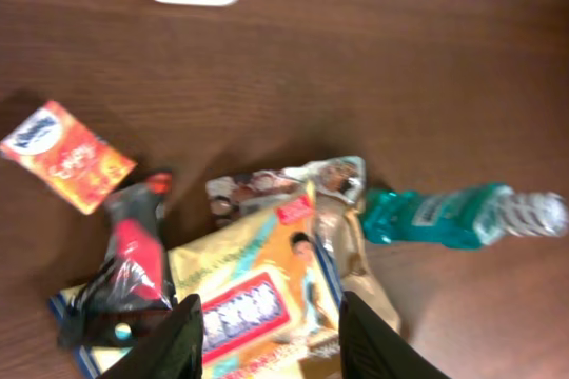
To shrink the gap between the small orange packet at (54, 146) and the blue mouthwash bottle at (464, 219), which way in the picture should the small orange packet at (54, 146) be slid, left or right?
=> right
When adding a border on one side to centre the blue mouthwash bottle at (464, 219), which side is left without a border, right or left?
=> left
